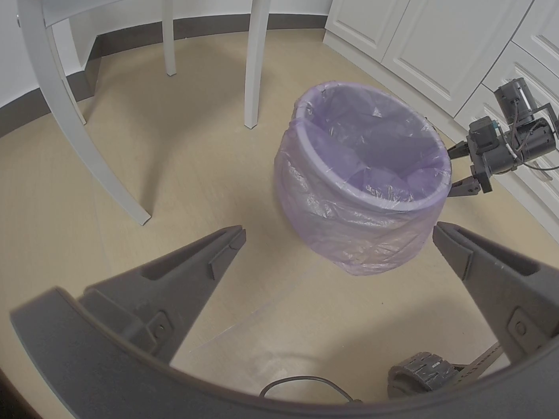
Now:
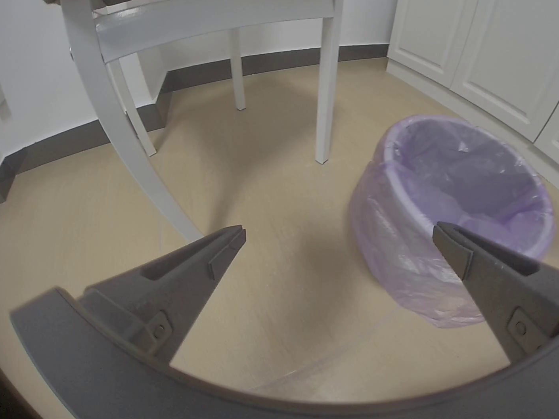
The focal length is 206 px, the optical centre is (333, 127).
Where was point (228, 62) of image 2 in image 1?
[160, 25]
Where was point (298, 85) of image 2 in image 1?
[230, 50]
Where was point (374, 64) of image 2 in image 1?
[312, 34]
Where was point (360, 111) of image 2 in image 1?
[292, 80]
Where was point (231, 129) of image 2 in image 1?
[161, 95]
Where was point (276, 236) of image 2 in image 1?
[207, 198]
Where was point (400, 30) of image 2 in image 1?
[340, 4]
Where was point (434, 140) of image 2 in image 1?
[350, 105]
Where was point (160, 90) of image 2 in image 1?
[89, 56]
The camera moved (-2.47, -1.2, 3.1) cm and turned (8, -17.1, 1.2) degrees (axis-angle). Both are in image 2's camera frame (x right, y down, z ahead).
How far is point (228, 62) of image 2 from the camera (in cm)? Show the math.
Same point in image 1: (160, 25)
Lens distortion: too large to triangulate
Estimated depth ≈ 83.0 cm
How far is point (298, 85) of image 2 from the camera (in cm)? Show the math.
Same point in image 1: (230, 50)
Lens distortion: too large to triangulate
Estimated depth ≈ 86.6 cm
